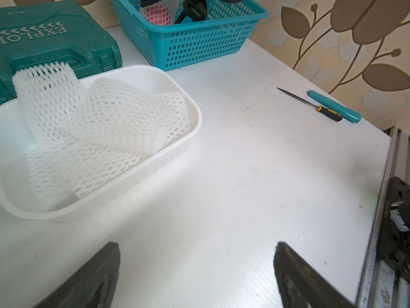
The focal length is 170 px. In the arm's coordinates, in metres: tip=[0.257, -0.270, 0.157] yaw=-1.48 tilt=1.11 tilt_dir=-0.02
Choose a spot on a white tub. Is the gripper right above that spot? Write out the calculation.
White tub: pixel (186, 107)
Going straight down, the gripper lands at: (172, 271)
Offset right in the picture ≈ -0.001 m
Offset up in the picture ≈ 0.196 m
Picture right, in the arm's axes = (cos(yaw), sin(yaw)) = (cos(-1.48), sin(-1.48)) = (0.091, -0.996)
Picture up, in the arm's axes = (-sin(yaw), cos(yaw)) = (0.996, 0.091)
Move = offset right × picture right + offset up × picture up = -0.001 × (0.091, -0.996) + 0.196 × (0.996, 0.091) = (0.195, 0.019) m
Target = tip + move = (0.257, -0.270) + (0.195, 0.019) = (0.452, -0.251) m
Length of the move = √(0.195² + 0.019²) = 0.196 m
Lined up (within 0.02 m)? 0.196 ≥ 0.02, so no
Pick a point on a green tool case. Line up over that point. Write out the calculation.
Green tool case: pixel (31, 45)
Going straight down, the gripper lands at: (172, 271)
Offset right in the picture ≈ -0.257 m
Offset up in the picture ≈ 0.284 m
Picture right, in the arm's axes = (cos(yaw), sin(yaw)) = (cos(-1.48), sin(-1.48)) = (0.091, -0.996)
Picture up, in the arm's axes = (-sin(yaw), cos(yaw)) = (0.996, 0.091)
Move = offset right × picture right + offset up × picture up = -0.257 × (0.091, -0.996) + 0.284 × (0.996, 0.091) = (0.259, 0.282) m
Target = tip + move = (0.257, -0.270) + (0.259, 0.282) = (0.516, 0.012) m
Length of the move = √(0.259² + 0.282²) = 0.383 m
Already lined up (within 0.02 m)? 0.383 ≥ 0.02, so no
